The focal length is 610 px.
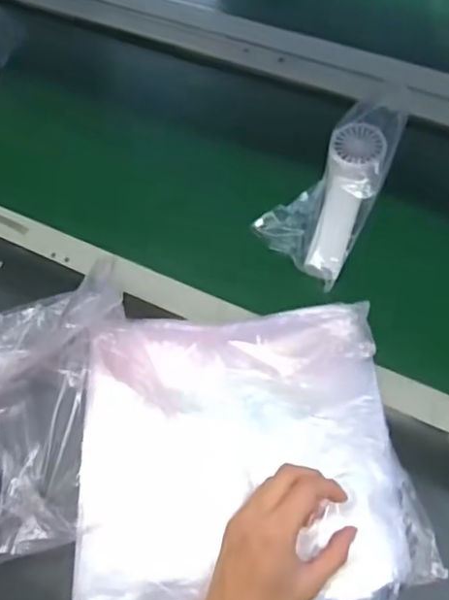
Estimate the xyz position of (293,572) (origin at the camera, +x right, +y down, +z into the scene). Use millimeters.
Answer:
(46, 183, 398)

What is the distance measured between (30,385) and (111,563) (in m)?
0.165

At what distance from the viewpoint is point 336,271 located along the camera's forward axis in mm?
570

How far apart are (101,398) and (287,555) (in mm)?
213

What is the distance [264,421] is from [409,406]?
13.3cm

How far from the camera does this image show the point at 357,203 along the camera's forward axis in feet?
1.947

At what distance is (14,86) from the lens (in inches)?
32.53

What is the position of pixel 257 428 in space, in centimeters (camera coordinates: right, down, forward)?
(2.6, 10.4, 48.0)

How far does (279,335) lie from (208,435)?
0.105m

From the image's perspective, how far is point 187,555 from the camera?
1.488 feet

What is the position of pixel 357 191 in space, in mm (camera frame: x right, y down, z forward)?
(127, -103, 589)

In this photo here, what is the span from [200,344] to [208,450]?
0.296ft

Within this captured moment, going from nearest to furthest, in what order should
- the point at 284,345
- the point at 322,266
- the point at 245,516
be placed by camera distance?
the point at 245,516
the point at 284,345
the point at 322,266

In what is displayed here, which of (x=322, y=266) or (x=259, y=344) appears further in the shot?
(x=322, y=266)

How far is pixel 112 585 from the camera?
453mm

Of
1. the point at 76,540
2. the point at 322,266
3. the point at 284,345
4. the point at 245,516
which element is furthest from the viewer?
the point at 322,266

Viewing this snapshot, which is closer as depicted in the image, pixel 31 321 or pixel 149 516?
pixel 149 516

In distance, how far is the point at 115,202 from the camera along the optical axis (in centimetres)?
100.9

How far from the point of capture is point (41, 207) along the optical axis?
3.091 feet

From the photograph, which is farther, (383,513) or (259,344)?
(259,344)

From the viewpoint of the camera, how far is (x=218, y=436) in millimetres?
482

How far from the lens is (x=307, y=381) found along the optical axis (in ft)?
1.642

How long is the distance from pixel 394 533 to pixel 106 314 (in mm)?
285
